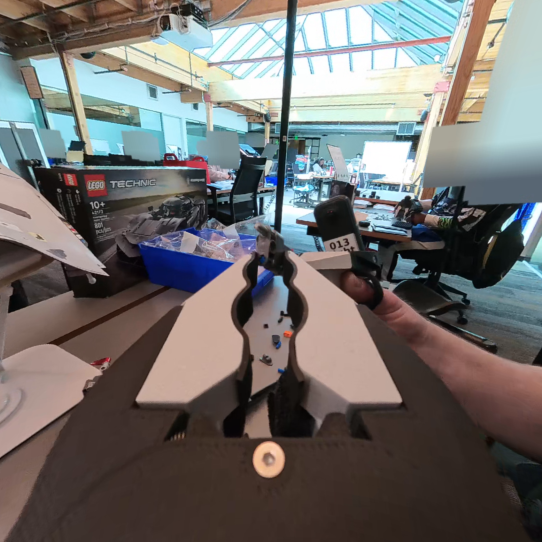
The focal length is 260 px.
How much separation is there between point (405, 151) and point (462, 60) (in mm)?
2052

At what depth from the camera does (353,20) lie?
4.897 m

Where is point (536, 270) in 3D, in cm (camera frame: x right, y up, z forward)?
(322.3, 0.0, 313.0)

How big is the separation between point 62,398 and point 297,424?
1.082 feet

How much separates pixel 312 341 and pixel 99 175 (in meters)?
0.580

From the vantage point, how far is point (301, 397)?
71 mm

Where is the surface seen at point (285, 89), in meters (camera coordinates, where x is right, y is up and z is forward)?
(0.079, 0.997, 1.469)

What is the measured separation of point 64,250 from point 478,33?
443.1 cm

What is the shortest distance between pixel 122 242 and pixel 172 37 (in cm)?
481.5

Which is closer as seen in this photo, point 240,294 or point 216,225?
point 240,294

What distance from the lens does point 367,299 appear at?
22.5 cm

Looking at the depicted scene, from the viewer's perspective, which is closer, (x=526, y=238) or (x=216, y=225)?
(x=216, y=225)

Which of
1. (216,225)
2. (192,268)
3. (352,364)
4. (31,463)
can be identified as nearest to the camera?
(352,364)

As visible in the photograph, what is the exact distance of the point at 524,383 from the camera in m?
0.266

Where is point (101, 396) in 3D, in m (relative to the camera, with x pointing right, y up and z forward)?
(-0.042, -0.032, 0.063)

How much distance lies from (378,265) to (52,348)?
0.491 m

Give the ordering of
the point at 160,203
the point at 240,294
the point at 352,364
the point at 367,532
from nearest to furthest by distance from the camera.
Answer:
the point at 367,532 < the point at 352,364 < the point at 240,294 < the point at 160,203

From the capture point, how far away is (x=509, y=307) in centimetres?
221.0

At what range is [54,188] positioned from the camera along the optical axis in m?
0.472

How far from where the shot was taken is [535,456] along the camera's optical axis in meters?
0.260

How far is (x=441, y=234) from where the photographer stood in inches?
72.65

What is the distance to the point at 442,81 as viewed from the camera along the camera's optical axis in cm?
515.7

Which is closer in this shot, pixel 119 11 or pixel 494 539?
pixel 494 539
